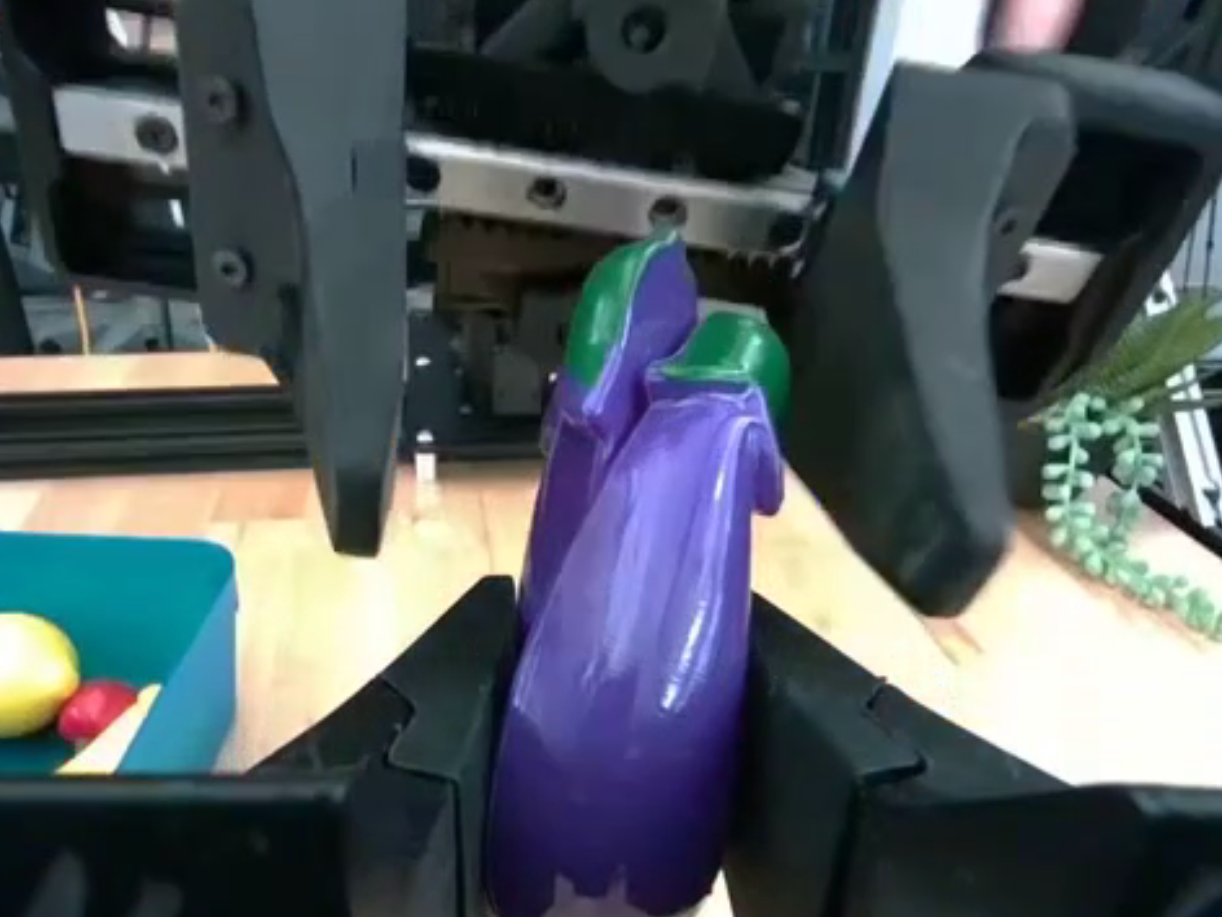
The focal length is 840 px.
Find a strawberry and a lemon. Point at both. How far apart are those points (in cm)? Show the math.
Strawberry: at (102, 695), depth ~ 29.3 cm
Lemon: at (6, 661), depth ~ 28.1 cm
Difference across the image ~ 3.0 cm
Depth difference = 29.3 - 28.1 = 1.2 cm
Straight-line distance = sqrt(difference across the image**2 + depth difference**2) = sqrt(3.0**2 + 1.2**2) = 3.2 cm
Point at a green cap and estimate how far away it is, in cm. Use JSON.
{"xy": [736, 350], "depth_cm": 8.9}
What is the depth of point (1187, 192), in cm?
13.3
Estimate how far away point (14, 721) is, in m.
0.28
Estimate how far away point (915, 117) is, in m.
0.11
